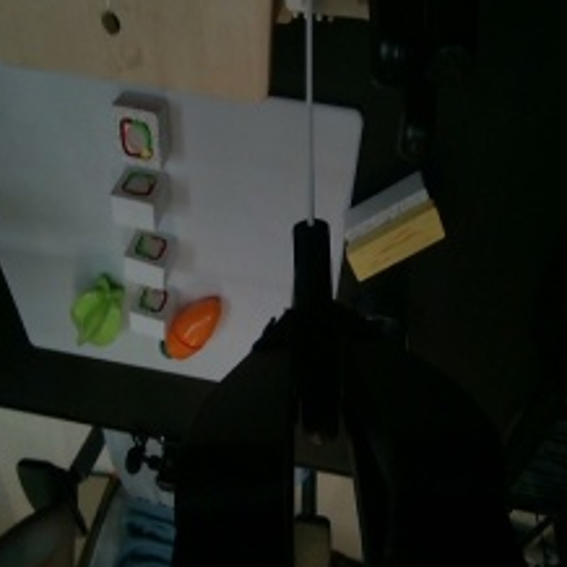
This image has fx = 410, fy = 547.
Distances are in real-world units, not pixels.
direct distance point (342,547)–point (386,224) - 2.223 m
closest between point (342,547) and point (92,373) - Point (92,373)
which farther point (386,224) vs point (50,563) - Point (50,563)
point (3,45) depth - 0.206 m
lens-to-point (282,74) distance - 0.303 m
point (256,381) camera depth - 0.096 m
